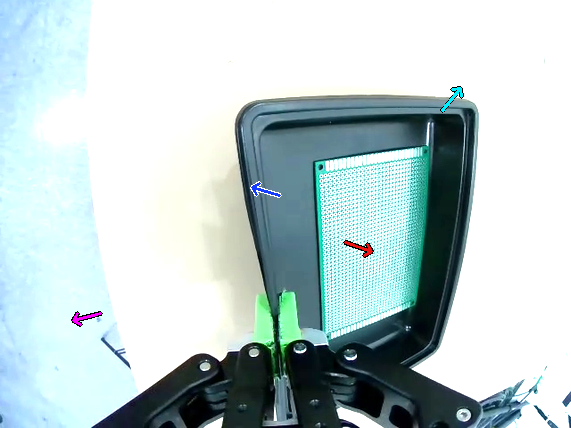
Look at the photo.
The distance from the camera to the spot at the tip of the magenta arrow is 1054 mm.
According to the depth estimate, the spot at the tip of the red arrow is 185 mm from the camera.
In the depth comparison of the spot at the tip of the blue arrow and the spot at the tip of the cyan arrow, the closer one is the spot at the tip of the blue arrow.
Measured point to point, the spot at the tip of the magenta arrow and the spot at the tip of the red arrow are 1310 mm apart.
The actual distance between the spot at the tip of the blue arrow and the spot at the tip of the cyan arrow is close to 153 mm.
